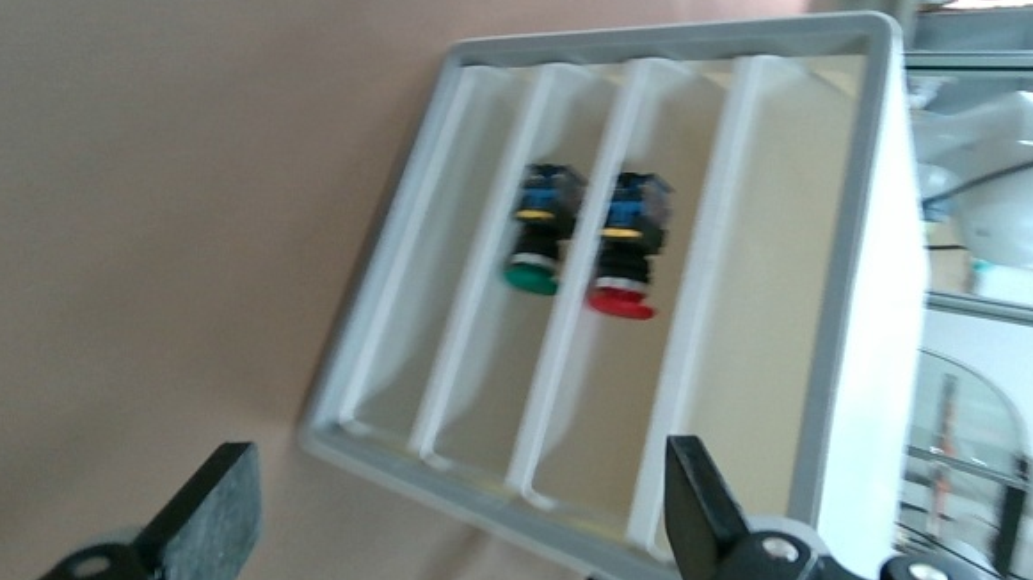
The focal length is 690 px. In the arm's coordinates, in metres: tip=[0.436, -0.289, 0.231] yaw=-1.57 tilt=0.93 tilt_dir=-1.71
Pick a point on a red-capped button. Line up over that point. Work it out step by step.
Red-capped button: at (624, 251)
Where the gripper would land: (54, 278)
Error right in the picture ≈ 0.217 m
Error up in the picture ≈ -0.013 m, after correcting for the viewing angle (in raw pixels, the point is above the landing spot)
Picture right, in the arm's axes = (cos(yaw), sin(yaw)) = (cos(-1.57), sin(-1.57)) = (0.001, -1.000)
Picture up, in the arm's axes = (-sin(yaw), cos(yaw)) = (1.000, 0.001)
Move = error right × picture right + error up × picture up = 0.217 × (0.001, -1.000) + (-0.013) × (1.000, 0.001) = (-0.013, -0.217) m
Goal = tip + move = (0.436, -0.289) + (-0.013, -0.217) = (0.423, -0.506) m
Length of the move = √((-0.013)² + (-0.217)²) = 0.217 m
Lined up already (within 0.02 m)? 0.217 ≥ 0.02, so no
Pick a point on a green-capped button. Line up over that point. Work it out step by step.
Green-capped button: at (534, 244)
Where the gripper would land: (54, 278)
Error right in the picture ≈ 0.216 m
Error up in the picture ≈ -0.017 m, after correcting for the viewing angle (in raw pixels, the point is above the landing spot)
Picture right, in the arm's axes = (cos(yaw), sin(yaw)) = (cos(-1.57), sin(-1.57)) = (0.001, -1.000)
Picture up, in the arm's axes = (-sin(yaw), cos(yaw)) = (1.000, 0.001)
Move = error right × picture right + error up × picture up = 0.216 × (0.001, -1.000) + (-0.017) × (1.000, 0.001) = (-0.017, -0.216) m
Goal = tip + move = (0.436, -0.289) + (-0.017, -0.216) = (0.419, -0.505) m
Length of the move = √((-0.017)² + (-0.216)²) = 0.217 m
Lined up already (within 0.02 m)? 0.217 ≥ 0.02, so no
